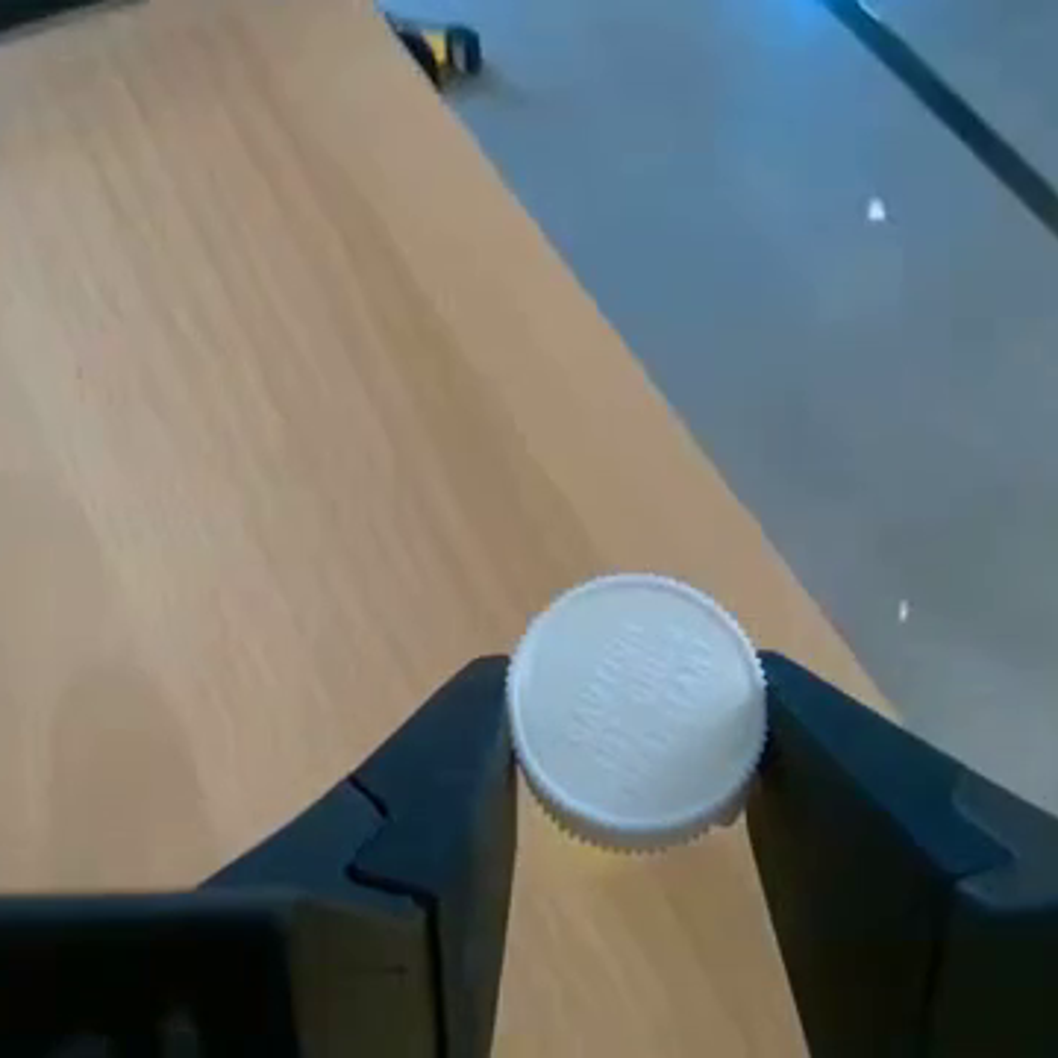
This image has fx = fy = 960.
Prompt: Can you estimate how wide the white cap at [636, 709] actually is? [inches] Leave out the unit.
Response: 1.0

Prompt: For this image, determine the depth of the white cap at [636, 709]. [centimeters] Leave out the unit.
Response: 9.2

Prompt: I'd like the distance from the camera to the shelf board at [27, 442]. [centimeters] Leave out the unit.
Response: 19.2

